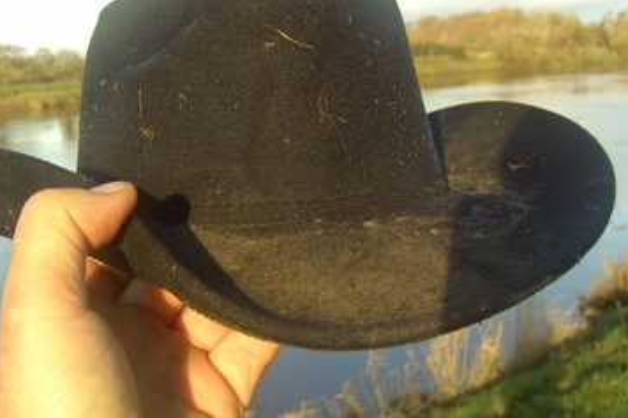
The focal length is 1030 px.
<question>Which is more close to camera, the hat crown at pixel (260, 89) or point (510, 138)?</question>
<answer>The hat crown at pixel (260, 89)</answer>
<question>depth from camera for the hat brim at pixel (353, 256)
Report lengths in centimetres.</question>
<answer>52.0 centimetres</answer>
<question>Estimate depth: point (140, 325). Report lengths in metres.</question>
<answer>0.626 metres</answer>
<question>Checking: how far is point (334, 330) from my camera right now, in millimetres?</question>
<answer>474 millimetres</answer>
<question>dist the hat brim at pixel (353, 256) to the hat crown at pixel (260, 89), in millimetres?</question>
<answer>98 millimetres</answer>
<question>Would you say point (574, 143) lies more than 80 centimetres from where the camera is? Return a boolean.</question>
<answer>False</answer>
